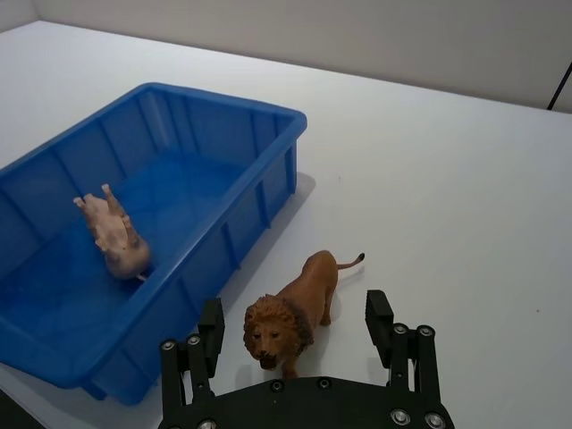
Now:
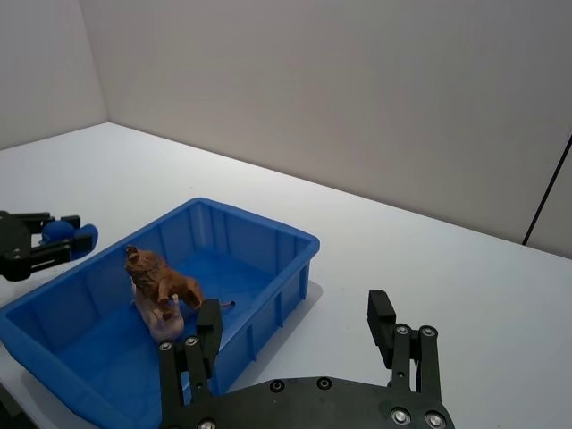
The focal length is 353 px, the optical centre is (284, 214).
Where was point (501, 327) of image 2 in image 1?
[529, 202]
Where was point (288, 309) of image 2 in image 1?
[275, 207]
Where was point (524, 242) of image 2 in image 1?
[549, 106]
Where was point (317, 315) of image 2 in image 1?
[311, 210]
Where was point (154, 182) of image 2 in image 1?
[101, 83]
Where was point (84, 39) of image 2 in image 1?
out of view
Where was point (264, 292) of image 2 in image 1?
[239, 182]
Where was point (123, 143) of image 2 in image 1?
[60, 43]
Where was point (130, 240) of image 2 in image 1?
[61, 140]
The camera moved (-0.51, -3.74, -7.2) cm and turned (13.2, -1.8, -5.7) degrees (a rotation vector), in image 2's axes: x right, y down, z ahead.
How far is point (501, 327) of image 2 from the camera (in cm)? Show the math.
Same point in image 1: (529, 202)
Lens distortion: small
Without the rotation = (529, 202) rotated by (-13.2, 1.8, 5.7) degrees = (549, 311)
Shift in x = 549 - 501 = 48 px
Pixels from centre = 549 - 284 = 265 px
Depth = (focal length * move right - pixels from centre * move ahead) / shift = (353 * (-0.51) - 265 * (-7.2)) / 48 = (-180.03 - (-1908)) / 48 = 1727.97 / 48 = 36.0 cm
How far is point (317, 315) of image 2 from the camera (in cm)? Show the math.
Same point in image 1: (311, 210)
Lens distortion: small
Without the rotation = (311, 210) rotated by (-13.2, 1.8, 5.7) degrees = (319, 296)
Shift in y = 296 - 315 = -19 px
Pixels from centre = 296 - 214 = 82 px
Depth = (focal length * move down - pixels from centre * move ahead) / shift = (353 * (-3.74) - 82 * (-7.2)) / (-19) = (-1320.22 - (-590.4)) / (-19) = -729.82 / (-19) = 38.4 cm
